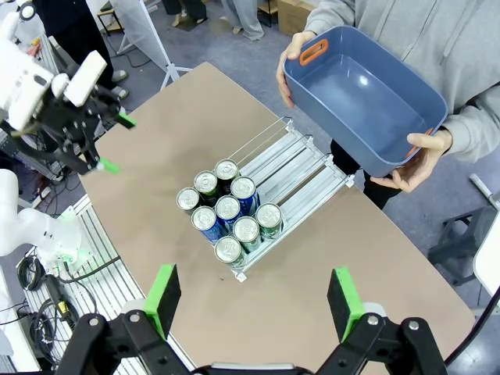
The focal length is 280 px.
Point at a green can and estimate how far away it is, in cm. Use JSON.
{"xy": [269, 218], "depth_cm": 54.8}
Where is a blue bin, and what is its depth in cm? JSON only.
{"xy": [369, 101], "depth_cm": 53.7}
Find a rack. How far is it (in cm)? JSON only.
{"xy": [295, 177], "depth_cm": 72.0}
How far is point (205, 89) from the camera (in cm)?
87.6
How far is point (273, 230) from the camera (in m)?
0.575
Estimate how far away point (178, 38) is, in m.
2.309
